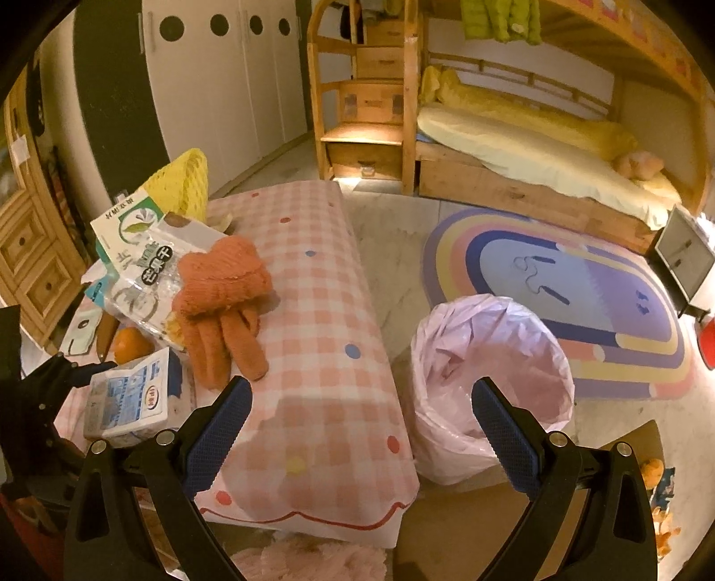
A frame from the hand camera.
Would you say the surface at (534, 274) or the surface at (393, 508) is farther from the camera?
a) the surface at (534, 274) b) the surface at (393, 508)
a
what is the distance from camera to the surface at (212, 126) minus the distance to the surface at (495, 283)
a) 11 inches b) 24 inches
a
What's the z-distance of the surface at (429, 341) from the camera?
a) 16 inches b) 32 inches
a
which of the surface at (319, 116) and the surface at (529, 151) does the camera see from farther away
a) the surface at (319, 116) b) the surface at (529, 151)
a
What's the 3D distance the surface at (393, 508) to the surface at (529, 151)?
a) 53 inches b) 13 inches c) 27 inches
a
For the log: distance between the surface at (212, 126) and the surface at (534, 274)?
a) 68 inches b) 495 inches c) 132 inches d) 256 inches
a
